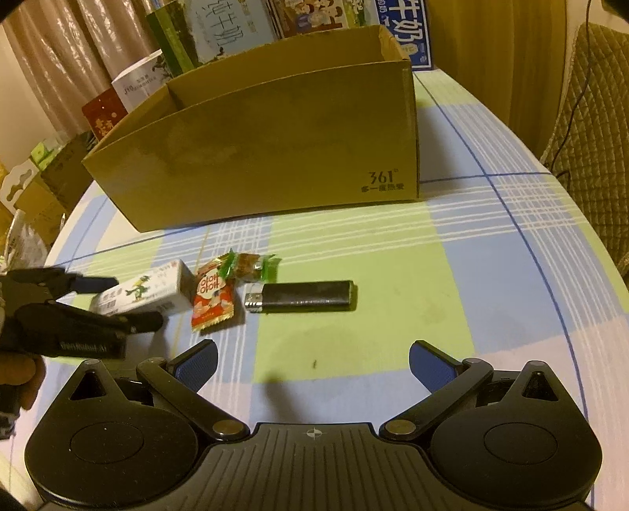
how far is pixel 317,373 from pixel 534,426 in real life
(1) 8.7 centimeters (2) 14.9 centimeters
2
Figure out the depth difference between pixel 352,356 and the closer pixel 534,426
(1) 13.9 centimeters (2) 6.4 centimeters
1
camera to pixel 290,149 distance pls
(1) 12.4 centimeters (2) 7.0 centimeters (3) 21.9 centimeters
3
From the camera's point of view, is pixel 328,65 or pixel 541,291 farther away?
(1) pixel 328,65 (2) pixel 541,291
1
